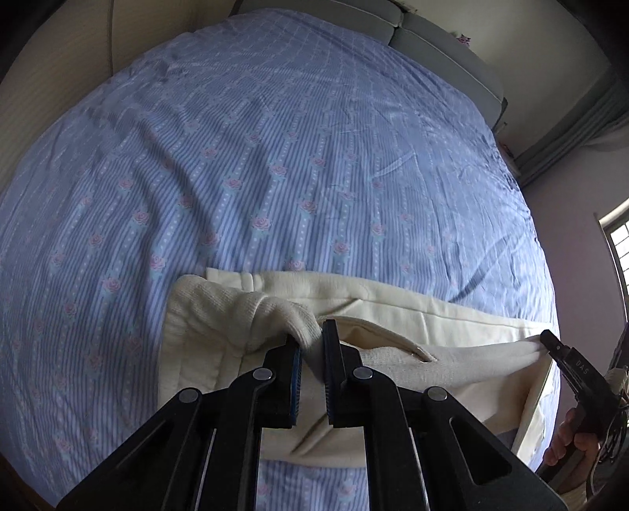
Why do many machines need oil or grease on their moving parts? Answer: Oil or grease reduces friction, so the parts move smoothly and wear out more slowly.
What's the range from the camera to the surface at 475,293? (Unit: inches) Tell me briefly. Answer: Looks like 14 inches.
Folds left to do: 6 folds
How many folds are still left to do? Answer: There are 6 folds left to do.
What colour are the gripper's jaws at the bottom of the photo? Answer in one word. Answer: Black
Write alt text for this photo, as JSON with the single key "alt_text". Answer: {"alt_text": "A black gripper holding part of a cream cloth on a bed, with another gripper holding the cloth at the right."}
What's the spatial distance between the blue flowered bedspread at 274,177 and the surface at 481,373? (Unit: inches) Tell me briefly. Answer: Around 13 inches, point to point.
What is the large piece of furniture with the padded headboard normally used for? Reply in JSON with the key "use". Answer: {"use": "sleeping or resting on"}
